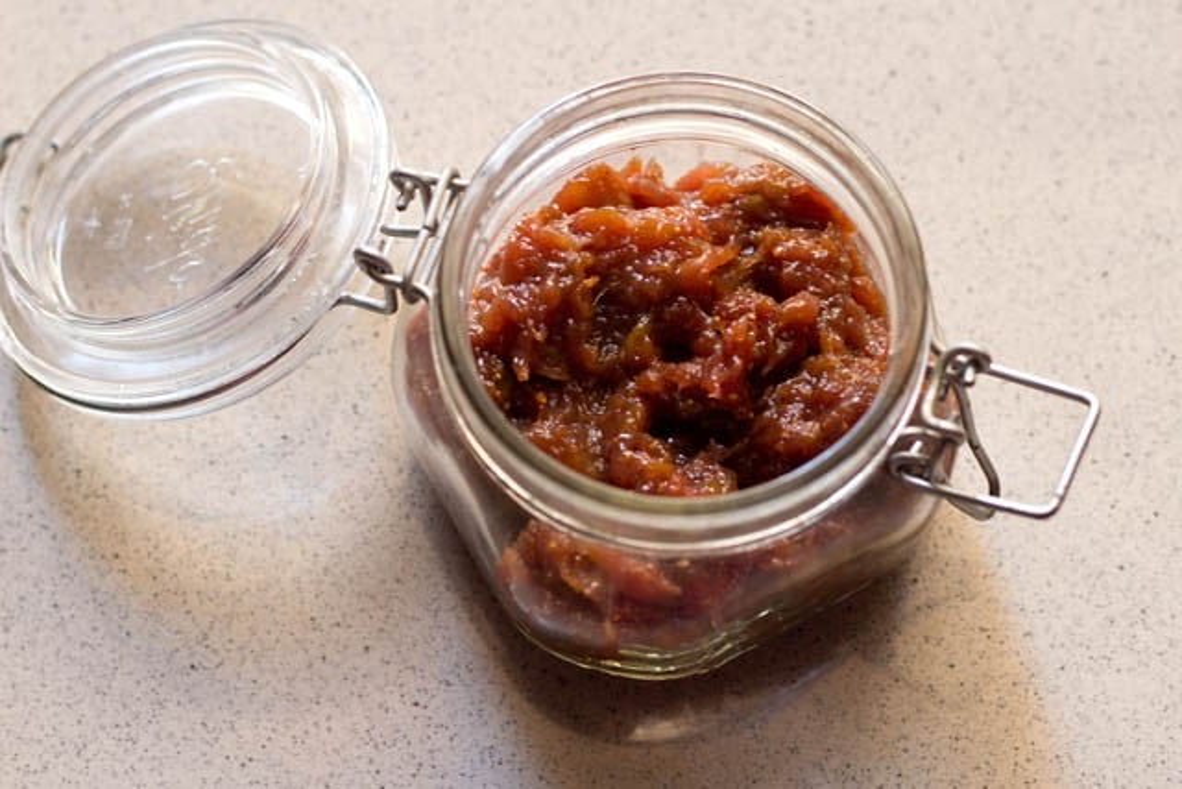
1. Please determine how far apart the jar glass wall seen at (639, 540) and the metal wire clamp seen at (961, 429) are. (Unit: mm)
67 mm
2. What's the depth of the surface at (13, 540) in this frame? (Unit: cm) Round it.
49 cm
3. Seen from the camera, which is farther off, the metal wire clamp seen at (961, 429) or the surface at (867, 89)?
the surface at (867, 89)
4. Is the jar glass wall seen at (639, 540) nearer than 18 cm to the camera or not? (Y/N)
N
